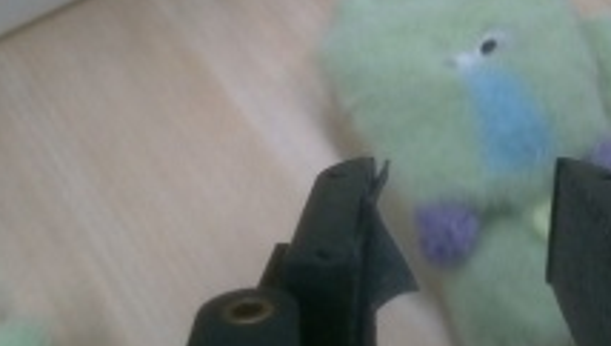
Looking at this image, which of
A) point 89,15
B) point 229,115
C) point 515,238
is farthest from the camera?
point 89,15

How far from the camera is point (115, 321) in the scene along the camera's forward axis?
0.158m

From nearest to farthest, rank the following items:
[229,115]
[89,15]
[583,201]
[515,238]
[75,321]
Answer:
[583,201] < [515,238] < [75,321] < [229,115] < [89,15]

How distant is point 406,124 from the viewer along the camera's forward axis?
0.471 feet

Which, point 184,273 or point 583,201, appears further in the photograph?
point 184,273

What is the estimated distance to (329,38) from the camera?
0.162m

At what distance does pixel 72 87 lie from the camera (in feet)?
0.624

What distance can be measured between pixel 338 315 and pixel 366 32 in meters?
0.098

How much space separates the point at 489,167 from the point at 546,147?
0.045 feet

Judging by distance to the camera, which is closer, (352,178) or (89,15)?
(352,178)

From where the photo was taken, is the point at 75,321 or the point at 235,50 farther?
the point at 235,50

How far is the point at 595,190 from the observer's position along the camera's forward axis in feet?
0.274

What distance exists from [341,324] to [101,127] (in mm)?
129

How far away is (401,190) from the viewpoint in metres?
0.142

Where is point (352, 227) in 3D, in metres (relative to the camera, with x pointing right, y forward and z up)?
(0.006, 0.080, -0.007)

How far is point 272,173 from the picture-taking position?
0.170 metres

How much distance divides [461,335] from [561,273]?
56 millimetres

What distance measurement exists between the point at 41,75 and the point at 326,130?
0.085 m

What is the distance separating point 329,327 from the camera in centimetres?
7.3

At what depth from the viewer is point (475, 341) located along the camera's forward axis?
134 millimetres

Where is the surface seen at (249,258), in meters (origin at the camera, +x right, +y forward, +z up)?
(-0.013, 0.161, -0.021)

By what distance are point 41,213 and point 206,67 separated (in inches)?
2.31

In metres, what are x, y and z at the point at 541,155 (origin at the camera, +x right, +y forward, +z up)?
(0.053, 0.134, 0.004)
